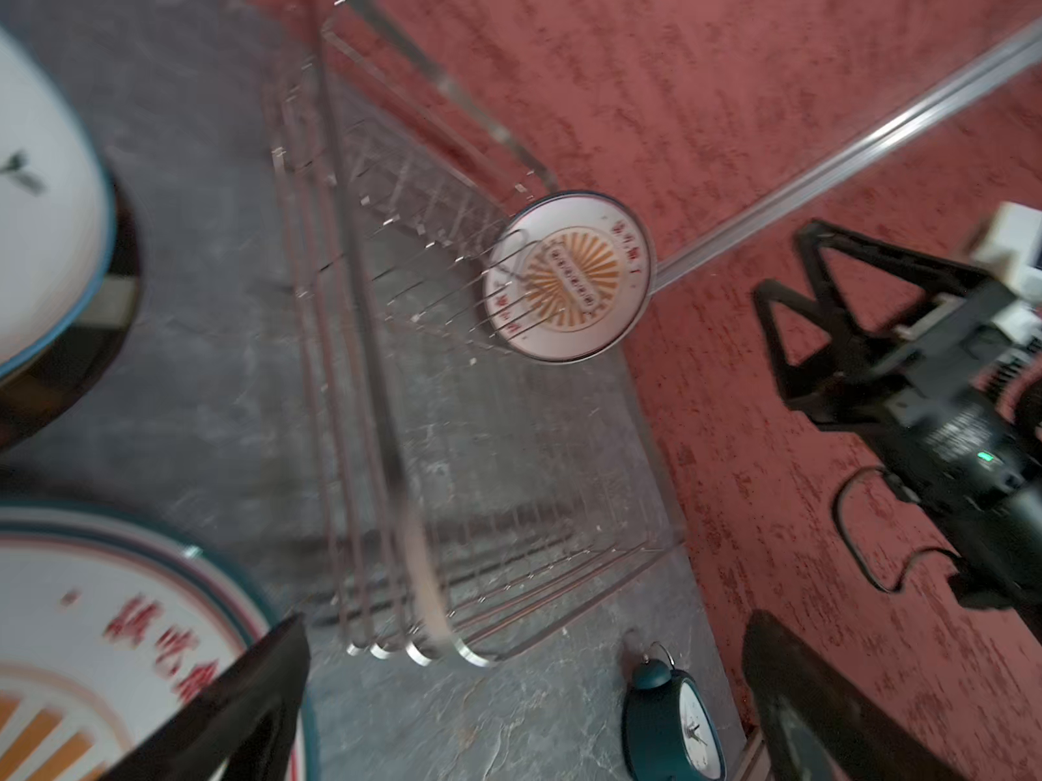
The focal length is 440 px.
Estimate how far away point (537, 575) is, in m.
0.390
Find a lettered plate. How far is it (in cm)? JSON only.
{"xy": [572, 261], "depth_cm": 46.2}
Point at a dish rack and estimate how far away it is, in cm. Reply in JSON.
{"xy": [489, 519], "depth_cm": 36.9}
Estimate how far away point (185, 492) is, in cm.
20.8
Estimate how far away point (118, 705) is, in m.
0.151
